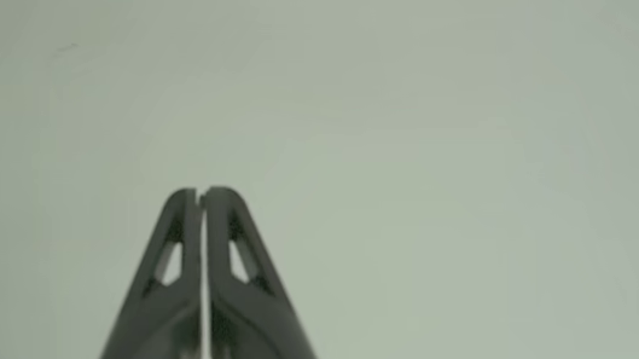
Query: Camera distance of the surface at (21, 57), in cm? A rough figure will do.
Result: Looks like 49 cm.
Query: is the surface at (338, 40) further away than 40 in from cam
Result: No
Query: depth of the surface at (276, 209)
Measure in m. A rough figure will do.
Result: I'd say 0.63 m.
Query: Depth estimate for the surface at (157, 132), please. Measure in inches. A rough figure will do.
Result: About 22 in.
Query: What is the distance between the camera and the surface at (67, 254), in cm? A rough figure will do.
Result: It's roughly 64 cm from the lens.
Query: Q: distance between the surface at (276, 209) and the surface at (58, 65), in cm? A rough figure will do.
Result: That's roughly 27 cm.
